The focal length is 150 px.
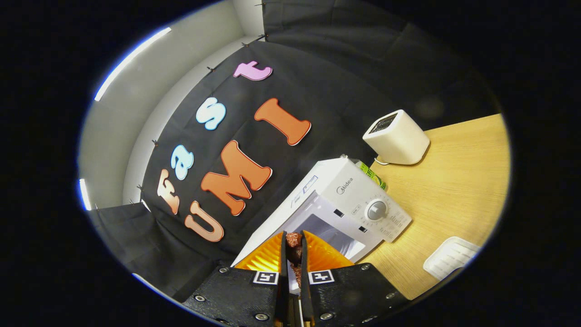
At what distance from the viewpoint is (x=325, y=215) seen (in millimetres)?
247

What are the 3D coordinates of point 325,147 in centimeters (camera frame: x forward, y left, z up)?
(74.5, -17.6, 11.7)

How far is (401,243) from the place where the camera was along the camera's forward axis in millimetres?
213

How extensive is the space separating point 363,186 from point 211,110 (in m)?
0.967

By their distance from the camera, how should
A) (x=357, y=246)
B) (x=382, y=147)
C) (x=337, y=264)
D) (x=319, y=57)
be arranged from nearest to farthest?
(x=337, y=264) < (x=357, y=246) < (x=382, y=147) < (x=319, y=57)

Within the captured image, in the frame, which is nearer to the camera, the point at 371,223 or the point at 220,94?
the point at 371,223

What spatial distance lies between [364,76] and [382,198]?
0.871 metres

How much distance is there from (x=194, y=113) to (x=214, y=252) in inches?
45.92

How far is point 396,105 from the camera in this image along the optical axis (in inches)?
25.99

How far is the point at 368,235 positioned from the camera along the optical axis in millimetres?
246

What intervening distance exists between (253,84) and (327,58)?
1.779 feet

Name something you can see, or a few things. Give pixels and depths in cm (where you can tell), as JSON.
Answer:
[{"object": "green bottle", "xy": [373, 176]}, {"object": "white tray", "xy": [449, 257]}, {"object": "white microwave", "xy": [358, 204], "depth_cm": 22.8}, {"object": "table", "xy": [454, 195]}]

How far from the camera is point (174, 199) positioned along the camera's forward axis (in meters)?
0.794

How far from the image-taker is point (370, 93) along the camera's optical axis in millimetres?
693

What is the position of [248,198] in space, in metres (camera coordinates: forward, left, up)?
(0.779, 0.241, -0.200)

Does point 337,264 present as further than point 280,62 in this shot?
No

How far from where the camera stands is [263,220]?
78.8 centimetres

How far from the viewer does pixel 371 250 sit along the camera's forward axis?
0.280 m
